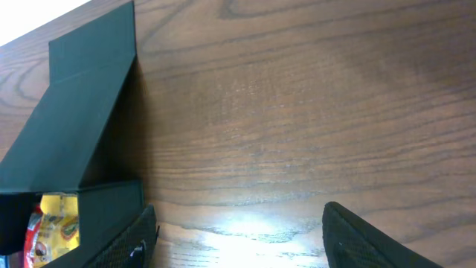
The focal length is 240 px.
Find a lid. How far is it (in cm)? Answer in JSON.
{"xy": [43, 164], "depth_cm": 27.9}
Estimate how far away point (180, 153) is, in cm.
28.1
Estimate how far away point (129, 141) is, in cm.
31.8
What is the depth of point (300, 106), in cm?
22.3
